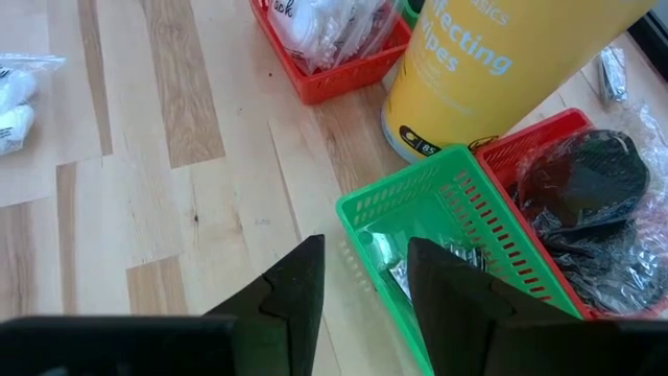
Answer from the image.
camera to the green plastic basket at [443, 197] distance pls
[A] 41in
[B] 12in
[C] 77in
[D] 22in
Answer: [B]
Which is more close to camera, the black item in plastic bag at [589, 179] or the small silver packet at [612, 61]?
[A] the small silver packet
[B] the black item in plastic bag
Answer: [B]
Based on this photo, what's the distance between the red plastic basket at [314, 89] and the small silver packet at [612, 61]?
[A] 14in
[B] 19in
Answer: [A]
